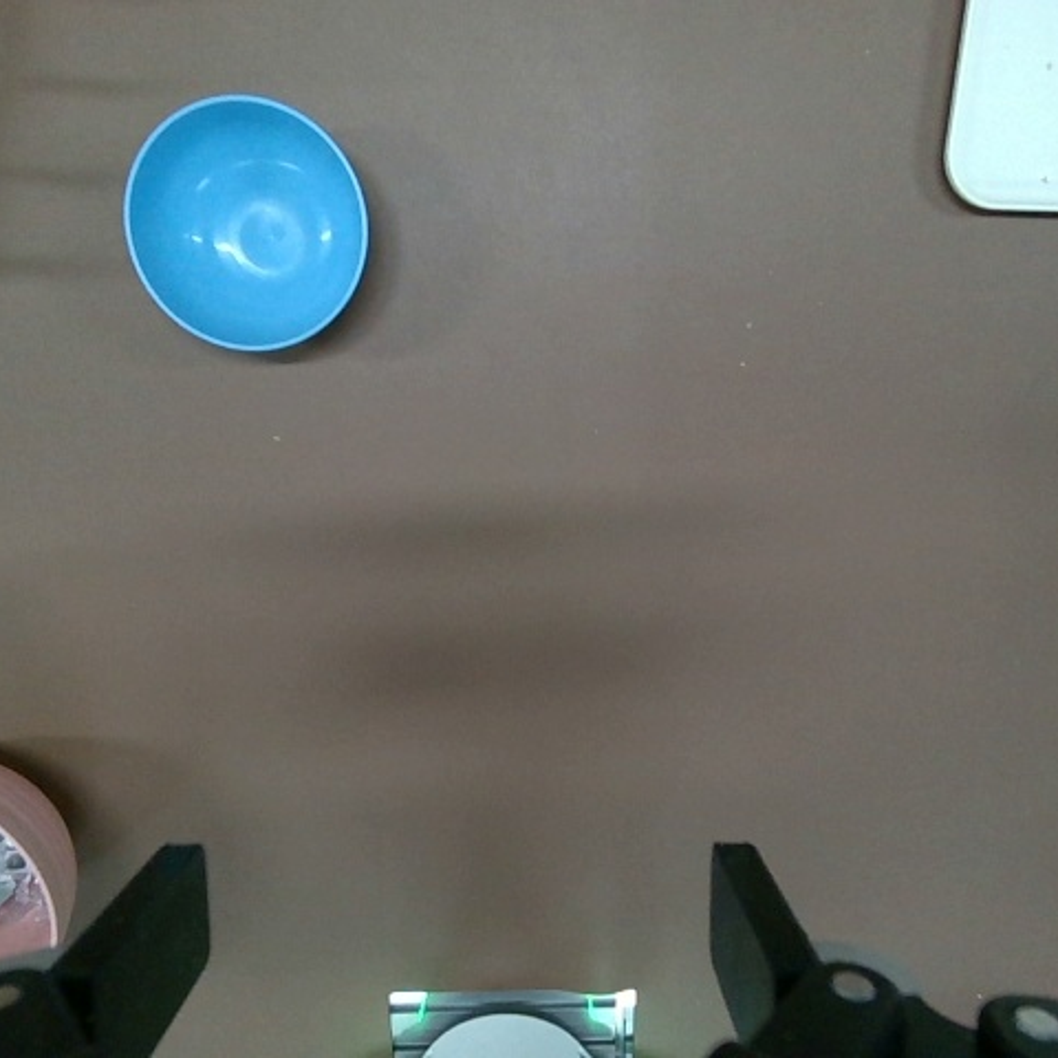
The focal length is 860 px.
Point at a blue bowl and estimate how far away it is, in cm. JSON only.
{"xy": [241, 210], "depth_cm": 50.2}
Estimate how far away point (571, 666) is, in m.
0.591
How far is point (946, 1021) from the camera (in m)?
0.106
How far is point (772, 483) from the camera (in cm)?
56.1
